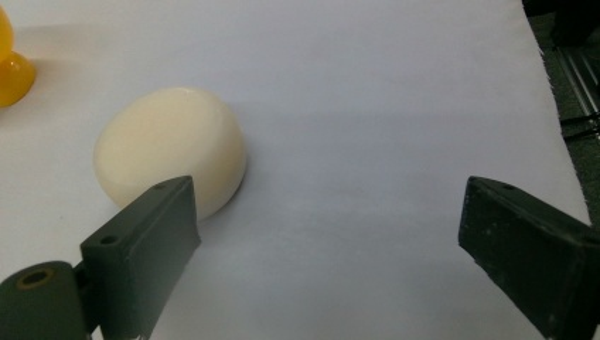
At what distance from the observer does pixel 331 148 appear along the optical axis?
0.165 m

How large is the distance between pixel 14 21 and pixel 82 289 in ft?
1.184

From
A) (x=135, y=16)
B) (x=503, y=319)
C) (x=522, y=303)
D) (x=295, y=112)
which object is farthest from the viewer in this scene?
(x=135, y=16)

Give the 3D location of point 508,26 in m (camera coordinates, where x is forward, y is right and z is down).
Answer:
(0.197, 0.135, -0.093)

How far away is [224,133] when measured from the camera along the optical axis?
0.450 ft

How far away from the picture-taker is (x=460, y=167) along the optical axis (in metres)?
0.149

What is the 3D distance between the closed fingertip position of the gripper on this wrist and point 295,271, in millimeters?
45

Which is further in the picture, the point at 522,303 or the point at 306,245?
the point at 306,245

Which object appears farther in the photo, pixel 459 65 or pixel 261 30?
pixel 261 30

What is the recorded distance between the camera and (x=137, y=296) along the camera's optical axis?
2.52 inches

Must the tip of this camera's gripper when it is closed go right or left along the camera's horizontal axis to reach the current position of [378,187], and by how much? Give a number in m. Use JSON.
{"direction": "right", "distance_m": 0.030}

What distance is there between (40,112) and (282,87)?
0.173 metres

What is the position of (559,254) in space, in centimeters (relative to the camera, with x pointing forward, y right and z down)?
(6.2, 5.3, 1.7)

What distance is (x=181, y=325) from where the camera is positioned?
5.08 inches

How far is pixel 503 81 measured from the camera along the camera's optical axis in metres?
0.174

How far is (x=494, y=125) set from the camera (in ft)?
0.523

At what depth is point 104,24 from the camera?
26.6 centimetres

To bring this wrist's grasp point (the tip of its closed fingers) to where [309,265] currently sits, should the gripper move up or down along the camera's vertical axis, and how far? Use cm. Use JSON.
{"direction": "down", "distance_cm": 3.5}

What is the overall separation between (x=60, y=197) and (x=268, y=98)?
0.132m

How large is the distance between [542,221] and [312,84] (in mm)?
149

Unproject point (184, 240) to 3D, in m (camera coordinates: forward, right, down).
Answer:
(0.089, -0.033, 0.021)

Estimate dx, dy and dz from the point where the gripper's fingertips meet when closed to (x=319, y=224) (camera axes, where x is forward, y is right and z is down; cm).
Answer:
(3.2, 0.0, 1.9)

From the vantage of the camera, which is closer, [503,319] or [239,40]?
[503,319]

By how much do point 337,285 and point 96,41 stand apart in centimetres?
27.0

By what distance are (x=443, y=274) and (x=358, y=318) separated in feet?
0.129

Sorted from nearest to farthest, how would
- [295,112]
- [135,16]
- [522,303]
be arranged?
[522,303] < [295,112] < [135,16]

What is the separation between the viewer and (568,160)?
0.143 metres
